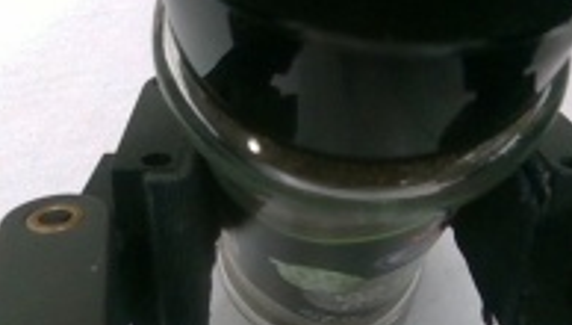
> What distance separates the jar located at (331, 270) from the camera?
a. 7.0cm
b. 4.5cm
a
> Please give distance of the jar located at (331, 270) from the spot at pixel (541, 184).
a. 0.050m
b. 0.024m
b
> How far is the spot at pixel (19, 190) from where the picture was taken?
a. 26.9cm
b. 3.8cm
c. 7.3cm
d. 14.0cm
d
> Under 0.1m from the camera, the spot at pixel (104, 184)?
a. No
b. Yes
b
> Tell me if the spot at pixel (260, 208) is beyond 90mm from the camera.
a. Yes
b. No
b
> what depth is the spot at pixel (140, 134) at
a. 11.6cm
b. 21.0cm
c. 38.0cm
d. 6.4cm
d
